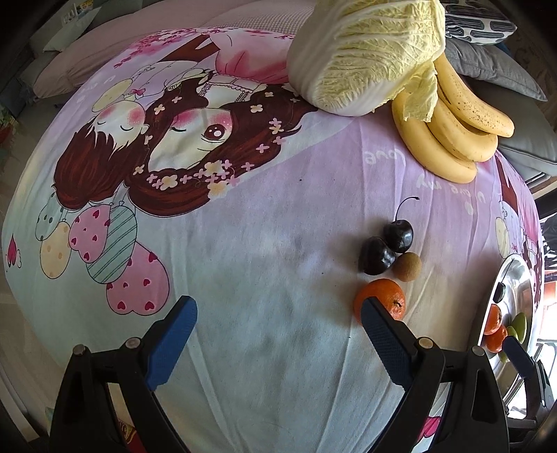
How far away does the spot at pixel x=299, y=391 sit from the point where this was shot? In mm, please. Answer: 136mm from the camera.
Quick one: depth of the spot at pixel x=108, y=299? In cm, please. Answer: Around 13.9cm.
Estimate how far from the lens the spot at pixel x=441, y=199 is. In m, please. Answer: 0.184m or so.
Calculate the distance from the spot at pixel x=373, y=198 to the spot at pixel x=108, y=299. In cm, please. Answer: 25.3cm or so.
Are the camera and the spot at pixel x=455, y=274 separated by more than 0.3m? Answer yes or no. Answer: No.
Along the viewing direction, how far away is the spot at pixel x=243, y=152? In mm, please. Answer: 178mm or so.
